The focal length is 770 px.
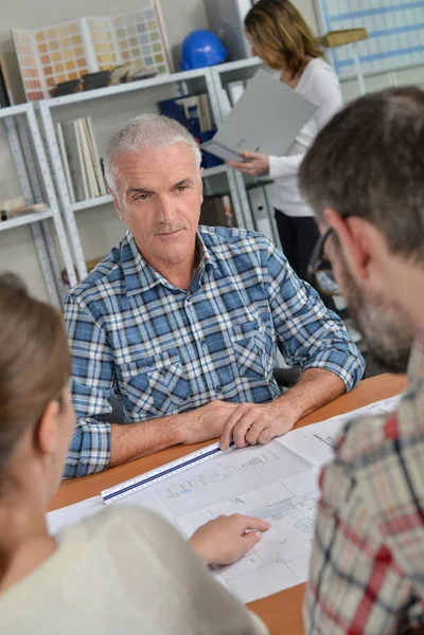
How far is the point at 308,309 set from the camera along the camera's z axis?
1.91m

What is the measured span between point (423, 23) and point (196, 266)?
3318mm

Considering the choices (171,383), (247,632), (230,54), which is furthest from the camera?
(230,54)

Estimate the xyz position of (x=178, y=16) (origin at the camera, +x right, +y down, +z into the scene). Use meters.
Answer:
(-0.18, -1.63, 4.14)

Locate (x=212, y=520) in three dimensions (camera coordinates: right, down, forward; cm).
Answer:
(0, 31, 117)

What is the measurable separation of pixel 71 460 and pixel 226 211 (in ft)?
8.03

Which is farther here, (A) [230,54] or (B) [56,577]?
(A) [230,54]

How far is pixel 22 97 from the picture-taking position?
3.83 metres

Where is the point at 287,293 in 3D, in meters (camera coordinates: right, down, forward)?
(0.19, -0.06, 1.91)

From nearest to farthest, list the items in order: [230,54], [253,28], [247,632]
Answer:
[247,632] → [253,28] → [230,54]

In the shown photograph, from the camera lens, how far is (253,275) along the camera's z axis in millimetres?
1904

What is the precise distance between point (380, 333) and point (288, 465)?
1.68 ft

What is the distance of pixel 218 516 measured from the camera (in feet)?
3.83

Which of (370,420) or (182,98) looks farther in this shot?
(182,98)

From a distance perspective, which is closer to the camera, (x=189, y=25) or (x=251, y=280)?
(x=251, y=280)

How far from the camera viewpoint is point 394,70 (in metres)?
4.54

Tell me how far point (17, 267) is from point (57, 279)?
21 centimetres

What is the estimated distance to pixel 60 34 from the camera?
3.67 meters

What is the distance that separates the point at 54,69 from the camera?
369 centimetres

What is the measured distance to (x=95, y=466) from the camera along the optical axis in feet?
5.15

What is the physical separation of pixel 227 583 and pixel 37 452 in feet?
1.32

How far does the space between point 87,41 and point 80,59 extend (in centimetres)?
9

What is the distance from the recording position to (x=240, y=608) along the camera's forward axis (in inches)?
33.1
